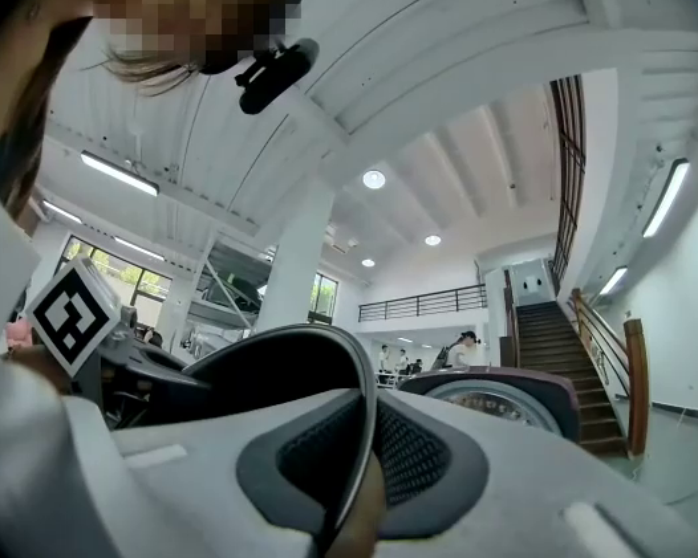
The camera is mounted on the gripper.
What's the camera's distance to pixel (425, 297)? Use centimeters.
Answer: Roughly 614.7 cm.
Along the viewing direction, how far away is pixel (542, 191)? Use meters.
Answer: Roughly 3.810 m.
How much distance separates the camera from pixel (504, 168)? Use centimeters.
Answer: Roughly 378.9 cm.
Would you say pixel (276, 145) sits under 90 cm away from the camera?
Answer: No.
